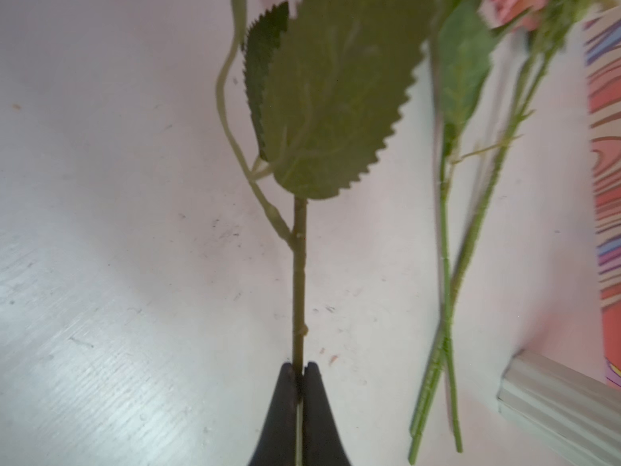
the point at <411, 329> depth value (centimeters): 23
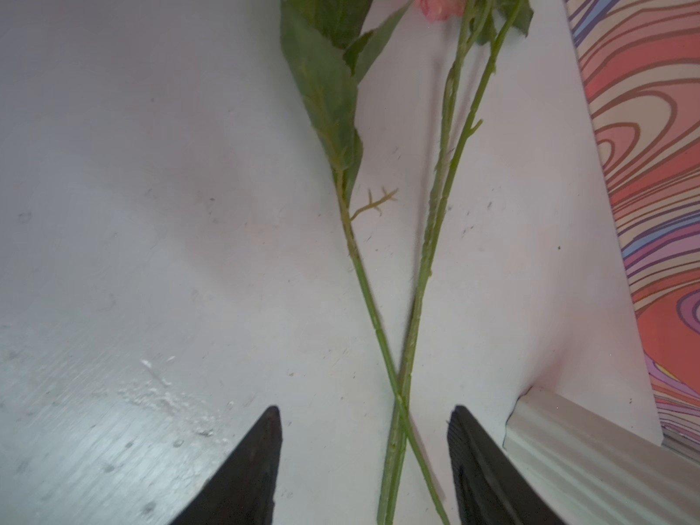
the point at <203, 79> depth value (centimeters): 13
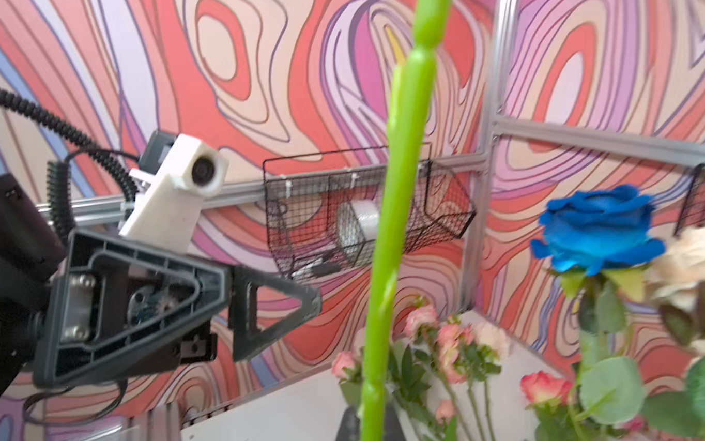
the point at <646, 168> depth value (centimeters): 58
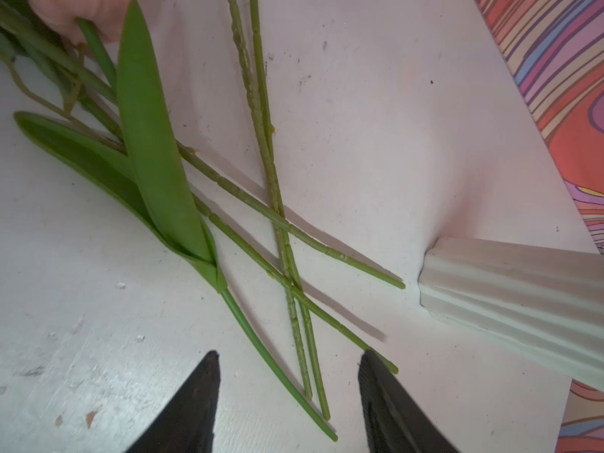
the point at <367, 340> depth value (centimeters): 22
